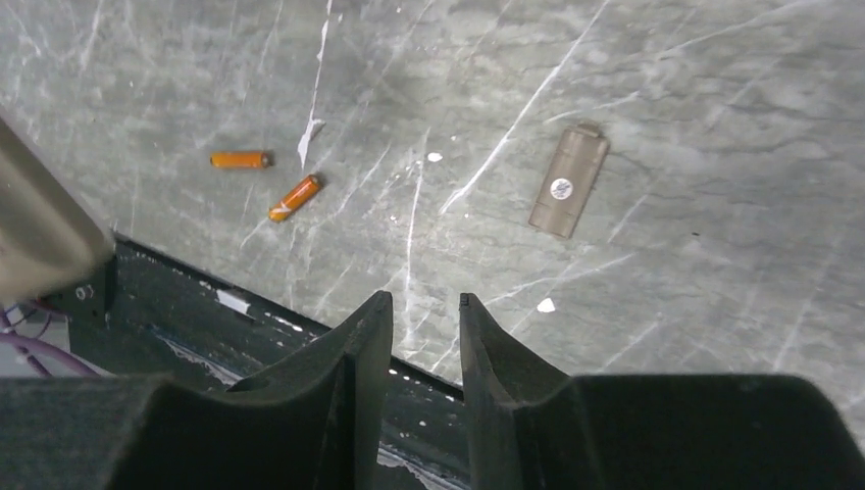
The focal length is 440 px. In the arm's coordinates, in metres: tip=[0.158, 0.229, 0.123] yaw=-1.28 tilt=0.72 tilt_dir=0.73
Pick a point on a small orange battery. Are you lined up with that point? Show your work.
Small orange battery: at (307, 188)
Going straight down, the gripper lands at: (500, 233)
Offset right in the image: about -0.121 m
Offset up in the image: about 0.023 m
Image right, in the arm's axes = (cos(yaw), sin(yaw)) = (cos(-1.28), sin(-1.28)) = (0.287, -0.958)
Image up, in the arm's axes = (-sin(yaw), cos(yaw)) = (0.958, 0.287)
Move = offset right * image right + offset up * image up = -0.121 * (0.287, -0.958) + 0.023 * (0.958, 0.287) = (-0.013, 0.123) m
Goal = tip + move = (0.158, 0.229) + (-0.013, 0.123) = (0.145, 0.352) m
Distance to move = sqrt((-0.013)^2 + 0.123^2) = 0.124 m
Lined up (within 0.02 m)? 0.124 >= 0.02, so no
